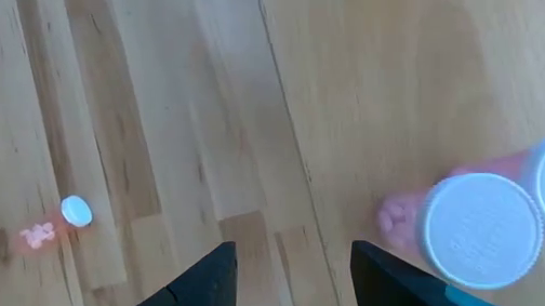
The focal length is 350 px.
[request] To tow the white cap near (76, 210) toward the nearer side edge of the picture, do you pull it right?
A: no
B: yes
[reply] A
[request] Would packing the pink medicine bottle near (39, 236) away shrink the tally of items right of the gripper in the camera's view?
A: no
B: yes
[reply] A
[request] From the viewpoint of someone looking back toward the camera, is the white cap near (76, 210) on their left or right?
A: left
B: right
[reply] B
